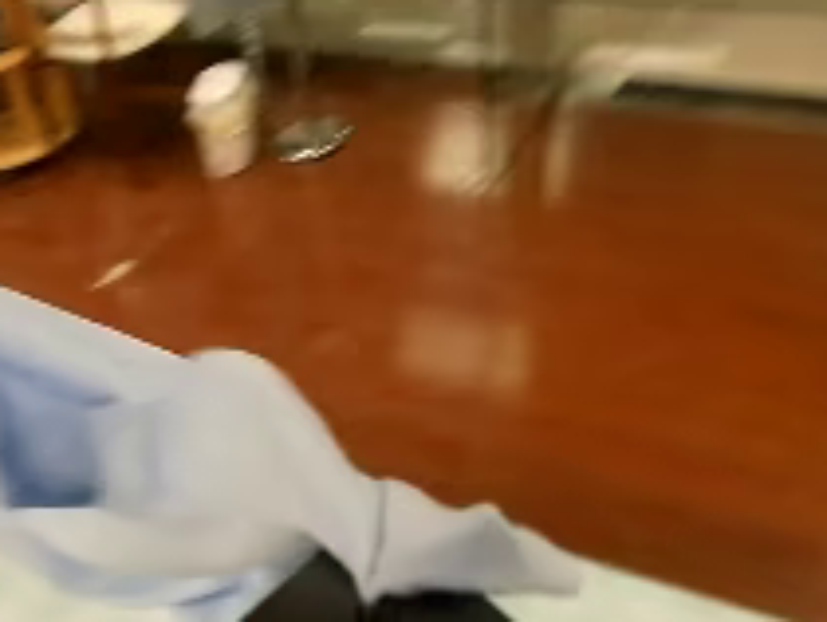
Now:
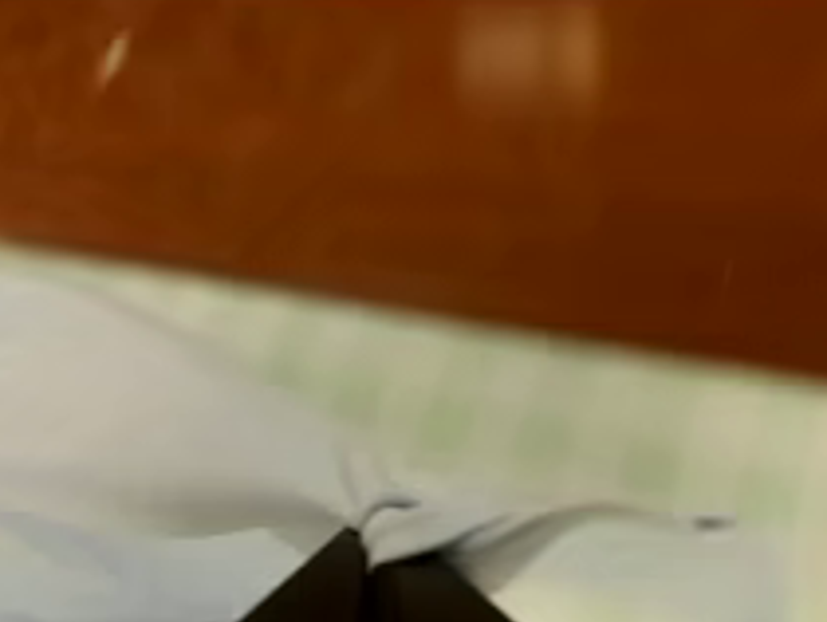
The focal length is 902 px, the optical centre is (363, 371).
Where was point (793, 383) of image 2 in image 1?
[717, 599]
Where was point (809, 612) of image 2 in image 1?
out of view
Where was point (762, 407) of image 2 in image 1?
[692, 613]
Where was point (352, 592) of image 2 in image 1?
on the gripper
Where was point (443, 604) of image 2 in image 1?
on the gripper
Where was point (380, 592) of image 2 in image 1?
on the gripper
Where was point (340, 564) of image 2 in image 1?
on the gripper
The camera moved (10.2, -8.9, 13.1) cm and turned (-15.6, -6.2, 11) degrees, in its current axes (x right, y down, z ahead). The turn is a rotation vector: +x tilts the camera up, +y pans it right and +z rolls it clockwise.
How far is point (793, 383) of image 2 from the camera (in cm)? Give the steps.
Match in image 1: (717, 599)
Lens distortion: small
Without the rotation = (717, 599) rotated by (15.6, 6.2, -11) degrees = (841, 272)
Disparity in y = 272 - 383 = -111 px
Pixels from centre = 272 - 371 = -99 px
Depth = (focal length * move down - pixels from centre * move ahead) / disparity = (902 * (-8.9) - (-99) * 13.1) / (-111) = (-8027.8 - (-1296.9)) / (-111) = -6730.9 / (-111) = 60.6 cm
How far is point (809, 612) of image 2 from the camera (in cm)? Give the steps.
Match in image 1: out of view, so can't triangulate
Depth by eye ≈ 55.6 cm
